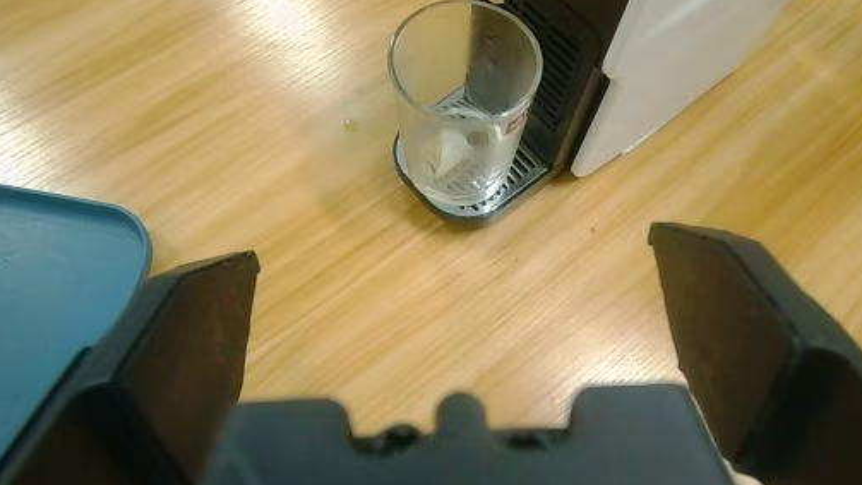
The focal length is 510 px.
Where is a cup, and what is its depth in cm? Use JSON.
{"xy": [463, 55], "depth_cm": 28.8}
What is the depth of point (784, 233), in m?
0.339
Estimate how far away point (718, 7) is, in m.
0.250
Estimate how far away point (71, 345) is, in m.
0.289
